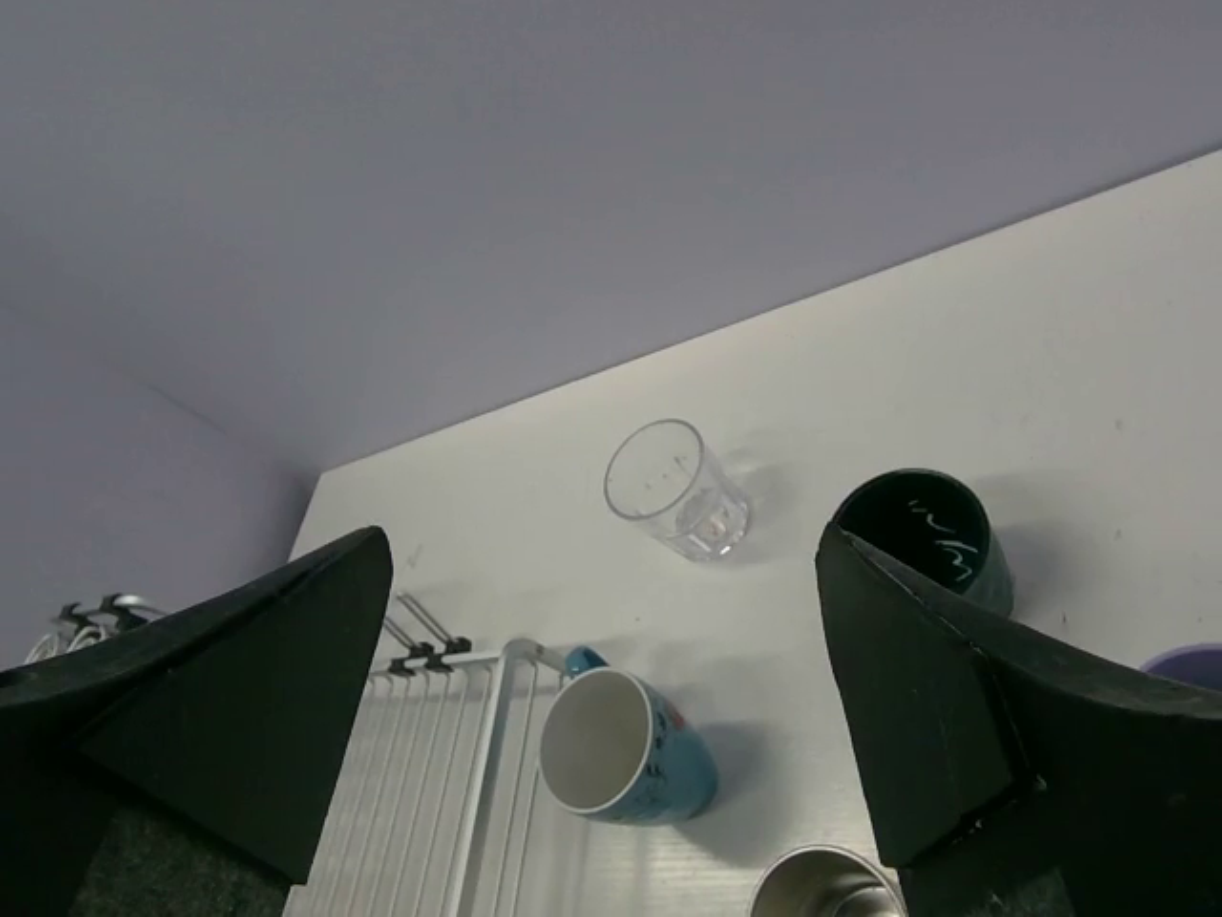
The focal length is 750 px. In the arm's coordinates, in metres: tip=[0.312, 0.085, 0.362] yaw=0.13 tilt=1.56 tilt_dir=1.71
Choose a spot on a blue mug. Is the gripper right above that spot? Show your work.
Blue mug: at (621, 755)
Spot straight below the gripper: (1011, 859)
Error right in the image ~ -0.200 m
Error up in the image ~ 0.069 m
Image right, in the arm's axes = (cos(yaw), sin(yaw)) = (cos(0.13), sin(0.13)) = (0.992, 0.130)
Image up, in the arm's axes = (-sin(yaw), cos(yaw)) = (-0.130, 0.992)
Move = error right * image right + error up * image up = -0.200 * (0.992, 0.130) + 0.069 * (-0.130, 0.992) = (-0.207, 0.042) m
Target = tip + move = (0.312, 0.085) + (-0.207, 0.042) = (0.105, 0.127) m
Length of the move = sqrt((-0.207)**2 + 0.042**2) = 0.211 m
Lined up (within 0.02 m)? 0.211 >= 0.02, so no
